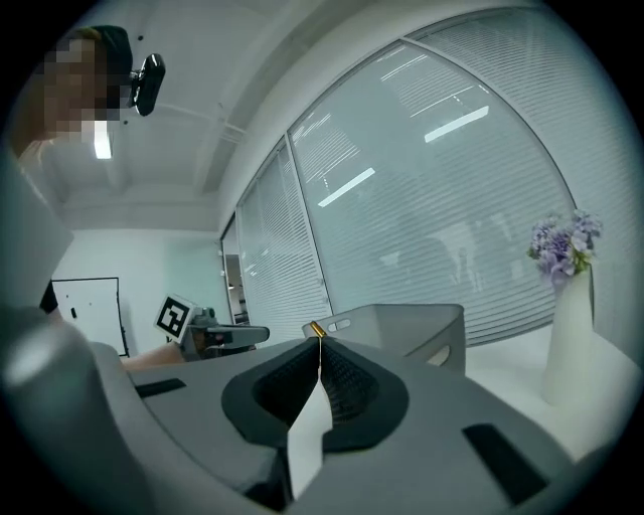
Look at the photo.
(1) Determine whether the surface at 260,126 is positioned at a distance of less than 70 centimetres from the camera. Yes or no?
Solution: no
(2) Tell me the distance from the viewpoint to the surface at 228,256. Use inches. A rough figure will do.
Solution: approximately 94 inches
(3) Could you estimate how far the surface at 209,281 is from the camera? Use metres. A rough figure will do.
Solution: approximately 2.18 metres
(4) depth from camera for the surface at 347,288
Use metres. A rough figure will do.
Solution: approximately 0.70 metres
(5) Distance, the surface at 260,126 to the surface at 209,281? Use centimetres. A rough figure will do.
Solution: approximately 237 centimetres
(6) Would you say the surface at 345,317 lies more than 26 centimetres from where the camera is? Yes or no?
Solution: yes
